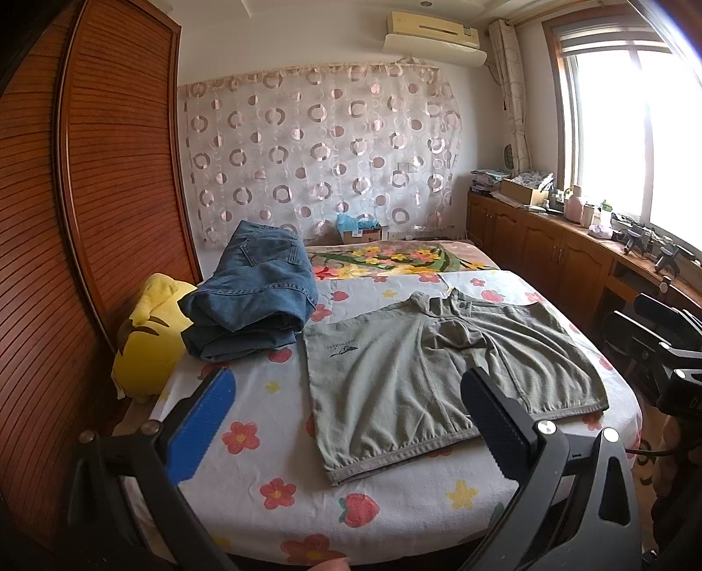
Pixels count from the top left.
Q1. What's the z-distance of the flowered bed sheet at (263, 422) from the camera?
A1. 26.5cm.

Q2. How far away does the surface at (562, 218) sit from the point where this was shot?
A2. 130.5cm.

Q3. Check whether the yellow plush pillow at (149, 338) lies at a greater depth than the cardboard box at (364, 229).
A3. No.

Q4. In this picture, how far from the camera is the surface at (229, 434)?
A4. 24.6cm.

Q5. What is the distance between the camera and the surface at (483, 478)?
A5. 18.7cm.

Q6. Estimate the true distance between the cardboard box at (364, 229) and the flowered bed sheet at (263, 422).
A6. 190.2cm.

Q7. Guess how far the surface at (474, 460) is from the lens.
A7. 20.7cm.

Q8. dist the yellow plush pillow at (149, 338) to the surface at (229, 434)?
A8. 40.1cm.

